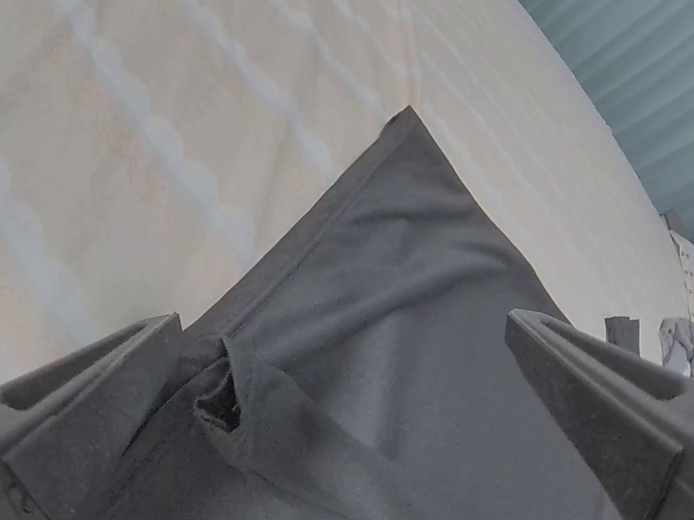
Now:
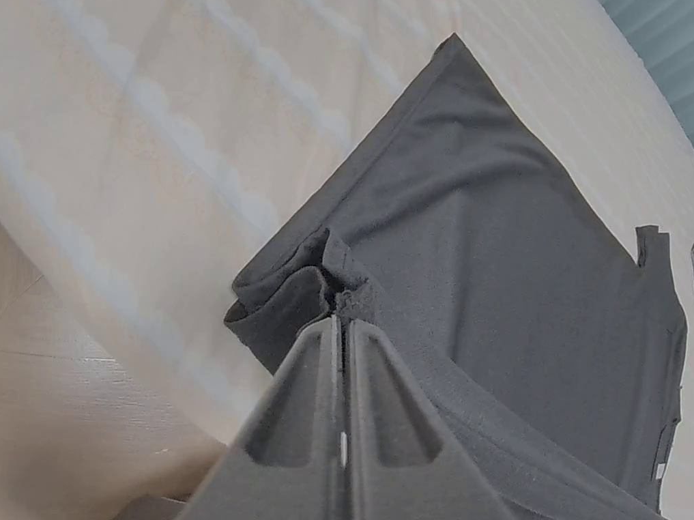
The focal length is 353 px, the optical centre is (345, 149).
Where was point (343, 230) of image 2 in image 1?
[230, 371]
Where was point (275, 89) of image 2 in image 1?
[156, 175]
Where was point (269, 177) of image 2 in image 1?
[128, 301]
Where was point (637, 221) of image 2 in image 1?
[607, 312]
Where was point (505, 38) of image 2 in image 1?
[471, 109]
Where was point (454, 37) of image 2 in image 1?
[408, 110]
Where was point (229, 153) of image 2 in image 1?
[78, 263]
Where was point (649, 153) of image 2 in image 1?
[618, 229]
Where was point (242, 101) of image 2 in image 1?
[108, 189]
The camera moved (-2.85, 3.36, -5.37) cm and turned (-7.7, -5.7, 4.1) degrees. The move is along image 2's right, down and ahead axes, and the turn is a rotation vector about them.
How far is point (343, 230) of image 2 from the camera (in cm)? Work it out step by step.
Match in image 1: (230, 371)
Lens distortion: too large to triangulate
Depth by eye ≈ 19.5 cm
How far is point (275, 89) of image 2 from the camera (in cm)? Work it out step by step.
Match in image 1: (156, 175)
Lens distortion: too large to triangulate
Depth by eye ≈ 21.5 cm
